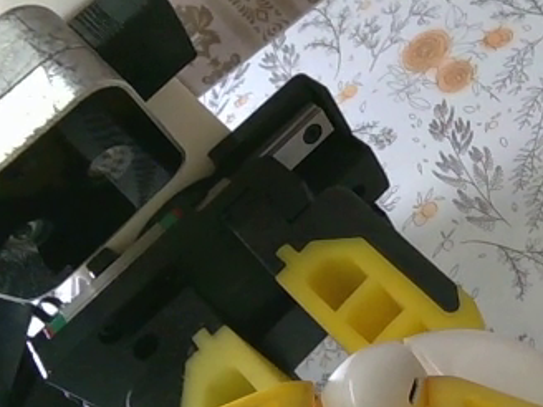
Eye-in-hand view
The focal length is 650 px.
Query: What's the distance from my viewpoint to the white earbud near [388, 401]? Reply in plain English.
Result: The white earbud near [388, 401] is at a depth of 3.2 inches.
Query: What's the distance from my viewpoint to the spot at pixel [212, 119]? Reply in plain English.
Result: The spot at pixel [212, 119] is at a depth of 6.5 inches.
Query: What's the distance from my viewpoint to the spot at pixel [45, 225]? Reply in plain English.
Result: The spot at pixel [45, 225] is at a depth of 4.6 inches.
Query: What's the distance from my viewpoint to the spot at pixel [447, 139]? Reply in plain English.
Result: The spot at pixel [447, 139] is at a depth of 16.0 inches.
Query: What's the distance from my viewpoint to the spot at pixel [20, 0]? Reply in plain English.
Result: The spot at pixel [20, 0] is at a depth of 4.7 inches.
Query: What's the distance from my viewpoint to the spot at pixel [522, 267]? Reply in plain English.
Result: The spot at pixel [522, 267] is at a depth of 13.1 inches.
